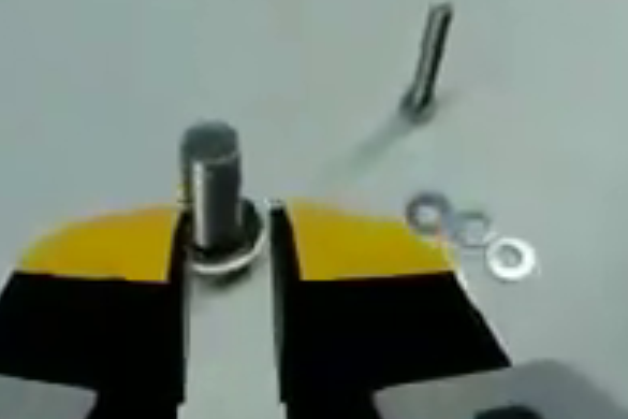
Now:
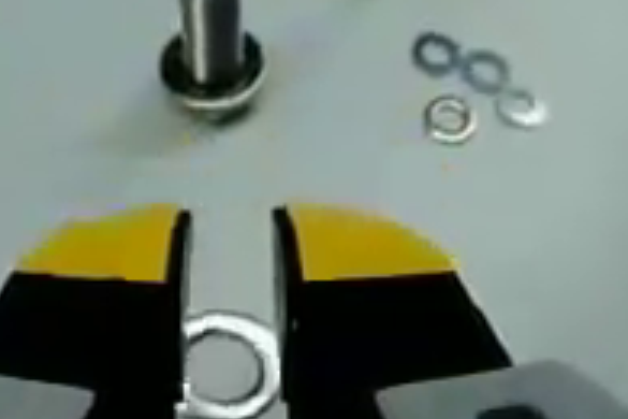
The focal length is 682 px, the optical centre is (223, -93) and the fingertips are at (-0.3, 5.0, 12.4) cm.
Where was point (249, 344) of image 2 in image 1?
out of view
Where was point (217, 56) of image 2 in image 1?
[218, 224]
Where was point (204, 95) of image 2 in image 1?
[206, 258]
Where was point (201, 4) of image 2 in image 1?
[202, 186]
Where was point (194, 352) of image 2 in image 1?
out of view
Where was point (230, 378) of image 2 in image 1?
out of view
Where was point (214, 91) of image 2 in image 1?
[215, 255]
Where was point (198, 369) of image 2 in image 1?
out of view
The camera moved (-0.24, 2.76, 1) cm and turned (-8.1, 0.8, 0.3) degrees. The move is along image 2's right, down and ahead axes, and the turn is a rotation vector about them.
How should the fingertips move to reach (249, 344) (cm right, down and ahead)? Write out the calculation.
In image 1: out of view, so can't triangulate
Depth by eye ≈ 16.7 cm
Right of the camera ≈ 0.7 cm
Down from the camera ≈ 12.6 cm
Offset = (right, down, depth) - fingertips = (0.7, 12.6, 16.7) - (-0.3, 5.0, 12.4) = (1.0, 7.6, 4.3) cm
Between the fingers? no
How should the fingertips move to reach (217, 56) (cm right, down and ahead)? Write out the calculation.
In image 1: (218, 224)
Lens distortion: too large to triangulate
Depth by eye ≈ 21.4 cm
Right of the camera = (x - centre x) × depth / focal length = (217 - 223) × 21.4 / 682 = -0.2 cm
Down from the camera = (y - centre y) × depth / focal length = (56 - (-93)) × 21.4 / 682 = 4.7 cm
Offset = (right, down, depth) - fingertips = (-0.2, 4.7, 21.4) - (-0.3, 5.0, 12.4) = (0.1, -0.3, 9.0) cm
Between the fingers? no
